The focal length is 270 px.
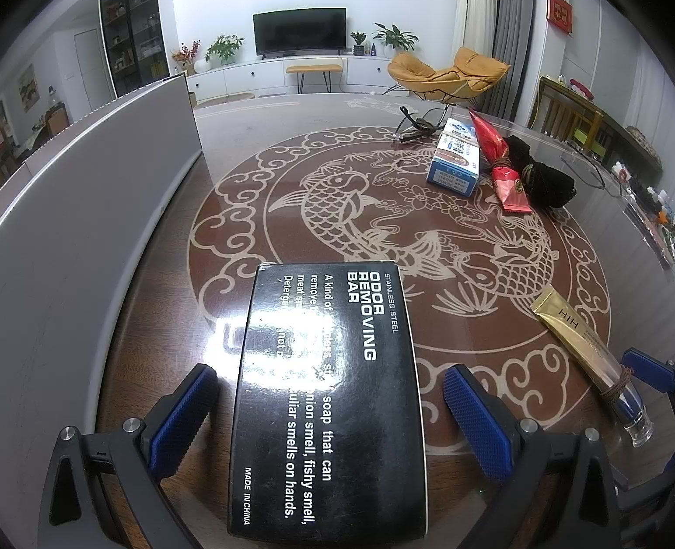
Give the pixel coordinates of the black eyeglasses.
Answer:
[416, 122]

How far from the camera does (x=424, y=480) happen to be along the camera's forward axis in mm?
58

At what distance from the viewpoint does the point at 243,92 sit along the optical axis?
7.131 ft

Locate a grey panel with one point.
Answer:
(72, 205)

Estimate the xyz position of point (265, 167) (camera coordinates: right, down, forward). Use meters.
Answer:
(-0.064, -0.097, 0.224)

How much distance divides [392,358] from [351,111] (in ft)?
1.185

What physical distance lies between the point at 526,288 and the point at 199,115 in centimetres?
52.3

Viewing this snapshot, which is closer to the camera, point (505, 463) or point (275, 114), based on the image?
point (505, 463)

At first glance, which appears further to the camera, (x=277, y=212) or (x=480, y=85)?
(x=480, y=85)

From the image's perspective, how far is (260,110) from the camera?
350 mm

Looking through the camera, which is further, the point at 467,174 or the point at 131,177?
the point at 467,174

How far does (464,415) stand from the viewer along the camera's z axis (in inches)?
3.24

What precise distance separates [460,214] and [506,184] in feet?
0.203

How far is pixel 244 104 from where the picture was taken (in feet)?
1.268

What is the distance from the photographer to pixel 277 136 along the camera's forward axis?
10.73 inches

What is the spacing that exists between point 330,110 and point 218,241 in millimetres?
286

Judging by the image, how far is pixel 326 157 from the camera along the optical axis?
23.5 centimetres

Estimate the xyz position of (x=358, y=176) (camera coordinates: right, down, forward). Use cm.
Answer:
(1.8, -8.1, 21.3)

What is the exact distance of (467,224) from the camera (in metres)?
0.181
